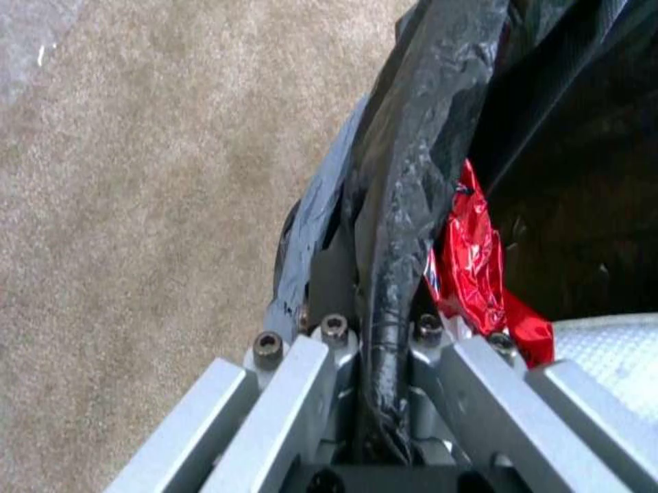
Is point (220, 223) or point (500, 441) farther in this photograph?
point (220, 223)

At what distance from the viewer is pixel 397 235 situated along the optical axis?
9.0 cm

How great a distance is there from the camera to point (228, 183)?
352mm

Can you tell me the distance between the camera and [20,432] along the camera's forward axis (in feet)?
0.816

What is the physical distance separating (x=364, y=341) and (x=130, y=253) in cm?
28.3

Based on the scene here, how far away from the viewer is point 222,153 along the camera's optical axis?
35.5 centimetres

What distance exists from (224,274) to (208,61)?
0.178 metres

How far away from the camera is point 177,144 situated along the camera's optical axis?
1.102ft

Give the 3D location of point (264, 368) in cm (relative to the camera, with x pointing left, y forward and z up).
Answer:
(1.7, 9.0, -2.5)

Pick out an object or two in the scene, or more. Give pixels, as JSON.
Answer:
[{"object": "folded black bag", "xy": [404, 178]}]

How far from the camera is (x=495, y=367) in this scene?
75 millimetres

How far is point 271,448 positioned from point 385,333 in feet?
0.126

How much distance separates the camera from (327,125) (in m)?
0.423

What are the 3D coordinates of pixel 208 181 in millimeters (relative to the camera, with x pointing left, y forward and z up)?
(122, 343, 50)

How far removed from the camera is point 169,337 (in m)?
0.303

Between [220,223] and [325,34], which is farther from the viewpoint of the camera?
[325,34]

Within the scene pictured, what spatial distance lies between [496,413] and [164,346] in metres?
0.297

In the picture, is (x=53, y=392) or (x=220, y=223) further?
(x=220, y=223)
